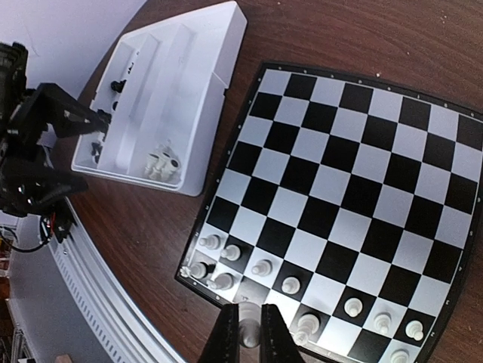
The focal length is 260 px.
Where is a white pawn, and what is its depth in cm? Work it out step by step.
Location: (232, 252)
Edge pixels: (221, 252), (241, 252)
Size in pixels = 241 - 221 = 20 px
Actual size ~ 2.0 cm
Distance = focal length * actual size / size in pixels = 260 * 2.0 / 20 = 26.0 cm
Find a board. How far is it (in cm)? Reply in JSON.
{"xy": [346, 184], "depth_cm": 22.3}
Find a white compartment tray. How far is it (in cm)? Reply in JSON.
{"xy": [175, 62], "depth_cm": 36.6}
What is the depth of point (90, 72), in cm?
52.5
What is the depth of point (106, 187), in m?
0.384
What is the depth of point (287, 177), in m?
0.248
